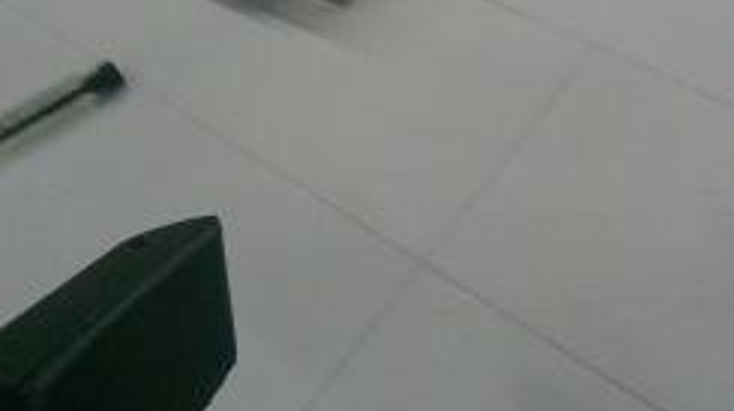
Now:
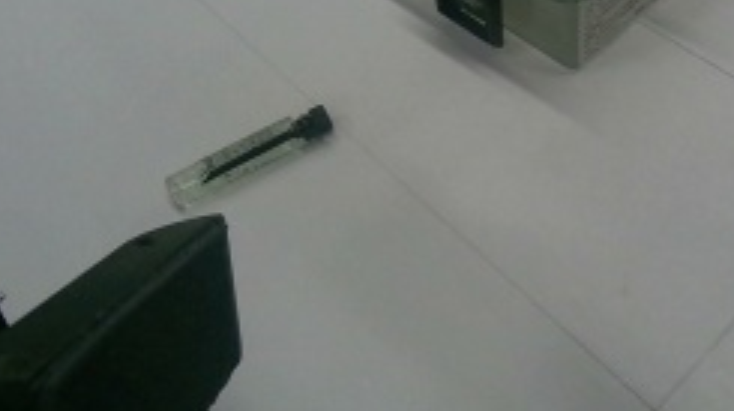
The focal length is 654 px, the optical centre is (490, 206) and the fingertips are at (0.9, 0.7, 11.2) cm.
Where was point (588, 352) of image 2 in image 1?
[364, 227]
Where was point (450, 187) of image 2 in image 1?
[238, 116]
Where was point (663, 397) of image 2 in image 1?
[430, 251]
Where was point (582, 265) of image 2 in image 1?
[357, 160]
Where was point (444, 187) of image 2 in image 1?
[232, 117]
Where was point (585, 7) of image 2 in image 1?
out of view
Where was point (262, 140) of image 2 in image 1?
[53, 99]
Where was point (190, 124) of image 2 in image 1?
out of view
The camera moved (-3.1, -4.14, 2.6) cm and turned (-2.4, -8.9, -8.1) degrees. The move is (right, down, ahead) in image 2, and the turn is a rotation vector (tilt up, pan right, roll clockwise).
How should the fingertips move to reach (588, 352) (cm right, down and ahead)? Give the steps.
In image 1: (364, 227)
Lens distortion: small
Without the rotation = (364, 227) rotated by (2.4, 8.9, 8.1) degrees = (467, 189)
Shift in y = 189 - 352 = -163 px
Pixels from centre = 189 - 206 = -17 px
Depth = (focal length × move down - pixels from centre × move ahead) / shift = (654 × (-4.14) - (-17) × 2.6) / (-163) = (-2707.56 - (-44.2)) / (-163) = -2663.36 / (-163) = 16.3 cm
Right of the camera = (x - centre x) × depth / focal length = (588 - 490) × 16.3 / 654 = 2.4 cm
Down from the camera = (y - centre y) × depth / focal length = (352 - 206) × 16.3 / 654 = 3.6 cm
From the fingertips = (right, down, depth) - fingertips = (2.4, 3.6, 16.3) - (0.9, 0.7, 11.2) = (1.5, 2.9, 5.1) cm
If I closed now, would that point be between the fingertips? no
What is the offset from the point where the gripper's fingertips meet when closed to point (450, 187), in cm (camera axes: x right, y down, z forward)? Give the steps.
In image 1: (238, 116)
Lens distortion: small
Without the rotation = (238, 116) rotated by (2.4, 8.9, 8.1) degrees = (363, 66)
Shift in y = 66 - 187 = -121 px
Pixels from centre = 66 - 206 = -140 px
Depth = (focal length × move down - pixels from centre × move ahead) / shift = (654 × (-4.14) - (-140) × 2.6) / (-121) = (-2707.56 - (-364)) / (-121) = -2343.56 / (-121) = 19.4 cm
Right of the camera = (x - centre x) × depth / focal length = (450 - 490) × 19.4 / 654 = -1.2 cm
Down from the camera = (y - centre y) × depth / focal length = (187 - 206) × 19.4 / 654 = -0.6 cm
From the fingertips = (right, down, depth) - fingertips = (-1.2, -0.6, 19.4) - (0.9, 0.7, 11.2) = (-2.1, -1.3, 8.2) cm
If I closed now, would that point be between the fingertips? no
